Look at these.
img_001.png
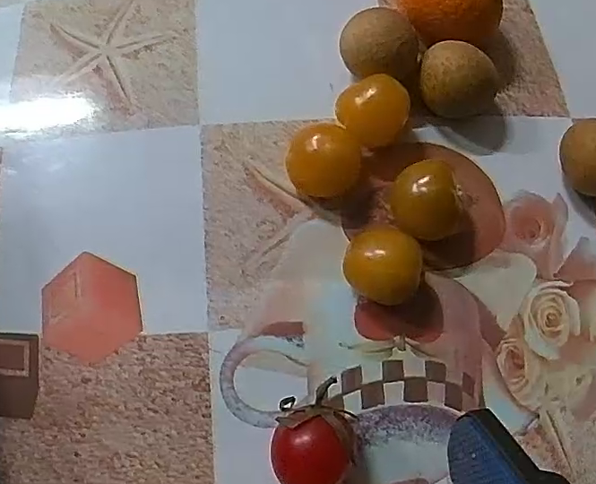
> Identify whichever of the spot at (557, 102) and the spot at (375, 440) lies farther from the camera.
The spot at (557, 102)
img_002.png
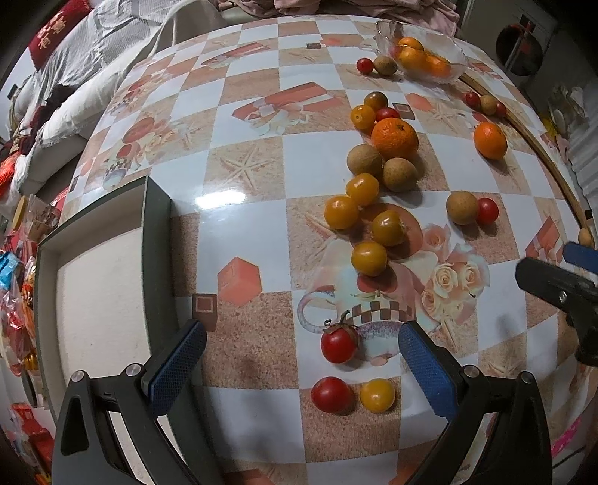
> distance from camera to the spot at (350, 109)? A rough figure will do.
180 mm
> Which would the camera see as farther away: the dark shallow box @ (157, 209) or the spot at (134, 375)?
The dark shallow box @ (157, 209)
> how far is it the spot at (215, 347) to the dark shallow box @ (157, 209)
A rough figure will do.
106 mm
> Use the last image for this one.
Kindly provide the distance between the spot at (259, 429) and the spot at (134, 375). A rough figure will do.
101 mm
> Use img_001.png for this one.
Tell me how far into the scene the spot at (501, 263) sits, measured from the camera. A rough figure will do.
164 mm
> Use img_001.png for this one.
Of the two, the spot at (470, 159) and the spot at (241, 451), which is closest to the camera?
The spot at (241, 451)
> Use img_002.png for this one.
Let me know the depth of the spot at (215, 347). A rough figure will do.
136 mm
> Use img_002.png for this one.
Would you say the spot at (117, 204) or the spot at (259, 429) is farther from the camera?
The spot at (117, 204)
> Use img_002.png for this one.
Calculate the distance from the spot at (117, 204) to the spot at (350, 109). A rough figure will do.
225 mm
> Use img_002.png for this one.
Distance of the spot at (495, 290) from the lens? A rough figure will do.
130 mm
